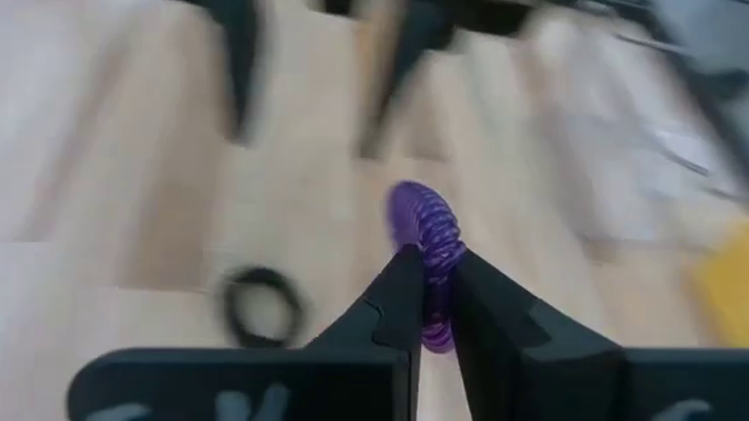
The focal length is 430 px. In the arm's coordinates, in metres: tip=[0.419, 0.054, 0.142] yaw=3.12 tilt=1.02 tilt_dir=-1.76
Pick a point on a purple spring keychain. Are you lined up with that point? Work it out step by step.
Purple spring keychain: at (425, 240)
Where the gripper would land if lowered straight down: (434, 259)
Gap right in the picture ~ -0.005 m
Gap up in the picture ~ 0.001 m
Picture right, in the arm's axes = (cos(yaw), sin(yaw)) = (cos(3.12), sin(3.12)) = (-1.000, 0.022)
Picture up, in the arm's axes = (-sin(yaw), cos(yaw)) = (-0.022, -1.000)
Move = gap right * picture right + gap up * picture up = -0.005 * (-1.000, 0.022) + 0.001 * (-0.022, -1.000) = (0.005, -0.001) m
Target = tip + move = (0.419, 0.054) + (0.005, -0.001) = (0.424, 0.053) m
Distance to move = sqrt(0.005**2 + (-0.001)**2) = 0.005 m
Lined up (within 0.02 m)? 0.005 < 0.02, so yes
